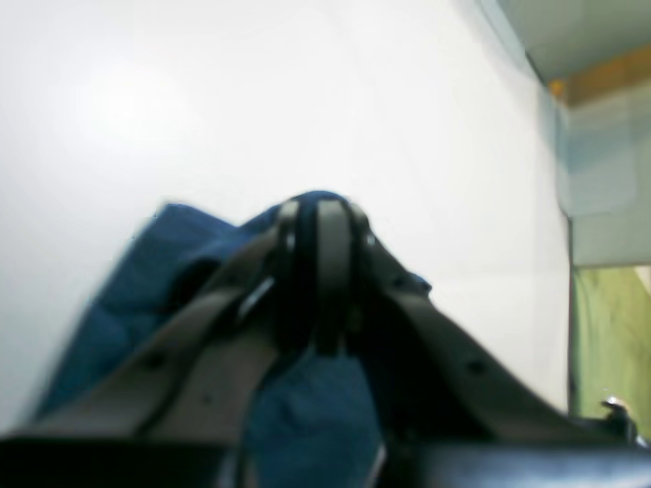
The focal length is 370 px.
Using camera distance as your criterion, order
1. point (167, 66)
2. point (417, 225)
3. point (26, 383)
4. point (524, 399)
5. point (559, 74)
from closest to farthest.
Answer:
point (524, 399), point (26, 383), point (167, 66), point (417, 225), point (559, 74)

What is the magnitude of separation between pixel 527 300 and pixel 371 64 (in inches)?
15.63

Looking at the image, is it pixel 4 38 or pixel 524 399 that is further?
pixel 4 38

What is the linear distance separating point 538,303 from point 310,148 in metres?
0.451

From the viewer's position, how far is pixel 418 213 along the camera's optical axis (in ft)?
1.255

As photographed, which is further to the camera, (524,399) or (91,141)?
(91,141)

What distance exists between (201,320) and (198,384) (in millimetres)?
14

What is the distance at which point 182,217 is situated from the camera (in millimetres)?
204

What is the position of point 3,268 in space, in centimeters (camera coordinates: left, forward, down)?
(14.2, 15.6, 1.1)

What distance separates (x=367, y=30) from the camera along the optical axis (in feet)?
1.180

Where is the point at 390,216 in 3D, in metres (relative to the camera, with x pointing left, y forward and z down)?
(-0.061, 0.351, -0.026)

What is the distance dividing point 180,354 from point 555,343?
2.127 feet

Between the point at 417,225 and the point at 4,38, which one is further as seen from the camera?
the point at 417,225

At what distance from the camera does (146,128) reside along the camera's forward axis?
0.206 metres

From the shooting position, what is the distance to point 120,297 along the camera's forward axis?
0.175 metres

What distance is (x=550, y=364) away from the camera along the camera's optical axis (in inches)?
21.78

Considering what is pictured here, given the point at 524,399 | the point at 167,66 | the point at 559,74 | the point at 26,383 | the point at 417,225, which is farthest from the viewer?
the point at 559,74

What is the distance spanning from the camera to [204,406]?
0.209 feet

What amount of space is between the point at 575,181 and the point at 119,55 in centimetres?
79.7

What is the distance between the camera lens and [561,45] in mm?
643

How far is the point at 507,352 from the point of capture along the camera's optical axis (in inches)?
18.51

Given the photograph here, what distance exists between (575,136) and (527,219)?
321 mm

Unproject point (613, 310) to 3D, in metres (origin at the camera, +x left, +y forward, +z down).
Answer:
(-0.625, 0.810, 0.146)
